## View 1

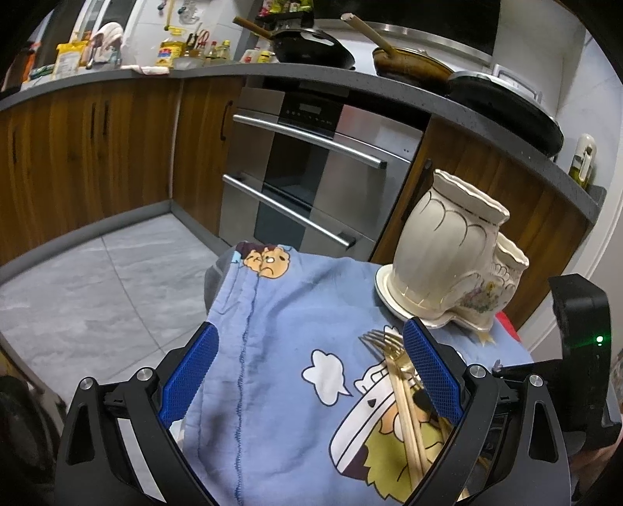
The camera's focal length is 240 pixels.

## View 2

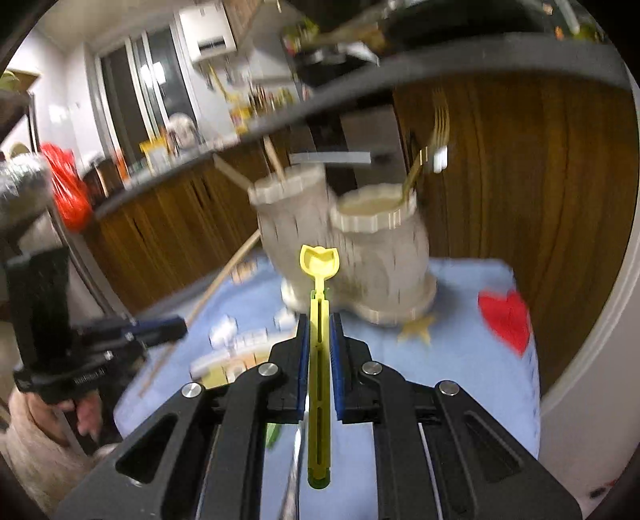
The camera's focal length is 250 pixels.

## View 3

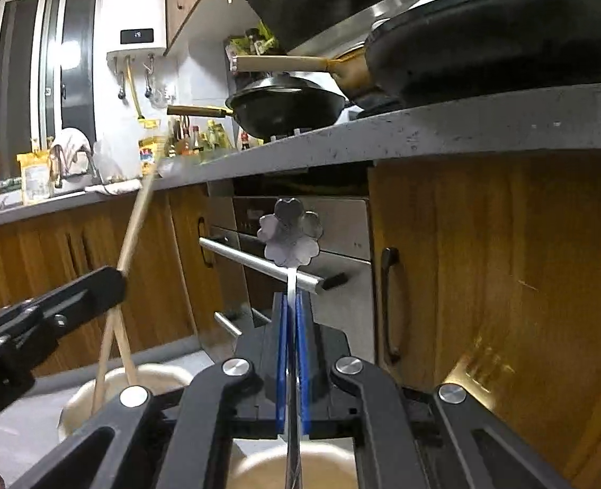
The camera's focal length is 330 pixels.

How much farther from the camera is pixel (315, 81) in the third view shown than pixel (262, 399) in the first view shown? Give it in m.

0.792 m

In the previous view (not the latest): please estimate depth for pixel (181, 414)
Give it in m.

0.052 m

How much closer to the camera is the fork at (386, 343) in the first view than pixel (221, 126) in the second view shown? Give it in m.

1.328 m

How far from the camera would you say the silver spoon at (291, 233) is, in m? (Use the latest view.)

0.137 m

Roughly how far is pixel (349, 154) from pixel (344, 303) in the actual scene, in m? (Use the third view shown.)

0.214 m

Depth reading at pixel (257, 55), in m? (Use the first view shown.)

1.018 m

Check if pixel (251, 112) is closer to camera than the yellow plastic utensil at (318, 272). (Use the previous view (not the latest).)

nope

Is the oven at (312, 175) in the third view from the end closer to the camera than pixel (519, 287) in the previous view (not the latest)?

nope

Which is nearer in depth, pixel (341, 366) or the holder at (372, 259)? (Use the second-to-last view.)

pixel (341, 366)

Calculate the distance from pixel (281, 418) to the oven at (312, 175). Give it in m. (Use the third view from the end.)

0.577 m

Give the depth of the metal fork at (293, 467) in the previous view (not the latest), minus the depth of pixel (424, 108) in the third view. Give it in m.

-0.105 m

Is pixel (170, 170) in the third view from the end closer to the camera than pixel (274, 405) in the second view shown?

nope

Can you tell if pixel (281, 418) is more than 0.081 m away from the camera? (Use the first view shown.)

yep

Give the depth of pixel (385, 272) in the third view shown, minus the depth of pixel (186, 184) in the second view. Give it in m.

-0.824 m

